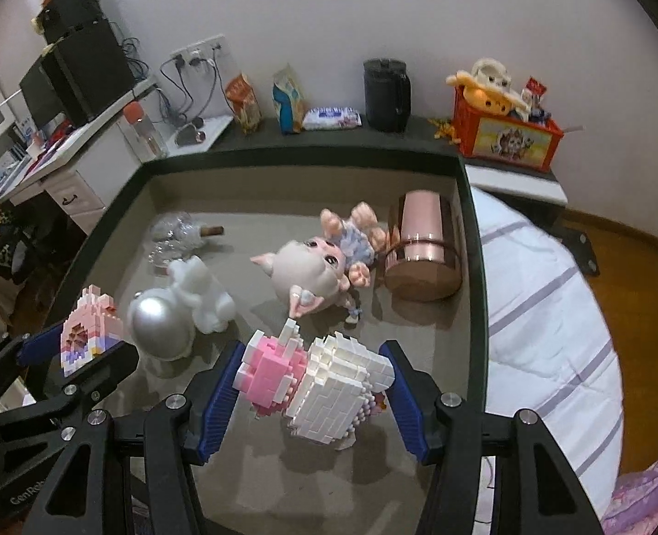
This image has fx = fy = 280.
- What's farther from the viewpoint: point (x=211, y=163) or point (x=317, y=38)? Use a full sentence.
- Of point (x=211, y=163) and point (x=317, y=38), the more remote from the camera is point (x=317, y=38).
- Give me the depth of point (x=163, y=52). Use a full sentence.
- The camera is separated from point (x=163, y=52) by 0.737 meters.
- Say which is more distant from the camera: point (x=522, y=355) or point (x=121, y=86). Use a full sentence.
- Looking at point (x=522, y=355) and point (x=121, y=86), the one further back is point (x=121, y=86).
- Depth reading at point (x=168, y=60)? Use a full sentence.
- The range from the camera to point (x=168, y=60) is 0.760 meters.
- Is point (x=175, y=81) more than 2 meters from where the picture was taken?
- No.
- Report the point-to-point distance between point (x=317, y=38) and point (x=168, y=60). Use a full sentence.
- Measured point to point, point (x=317, y=38) and point (x=168, y=60) are 0.592 meters apart.
